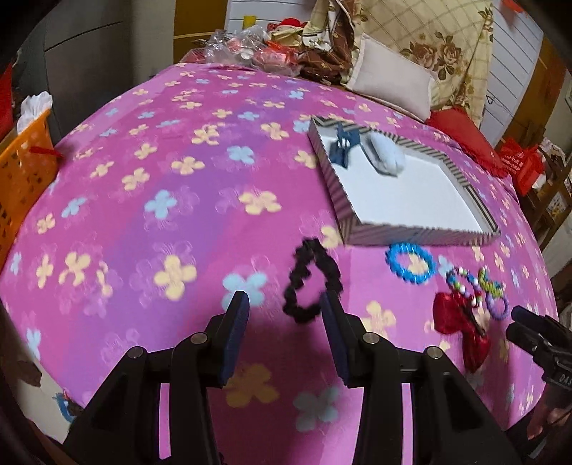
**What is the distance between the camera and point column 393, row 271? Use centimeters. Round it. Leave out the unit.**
21

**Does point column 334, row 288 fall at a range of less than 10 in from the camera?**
Yes.

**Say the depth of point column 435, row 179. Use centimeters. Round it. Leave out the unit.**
35

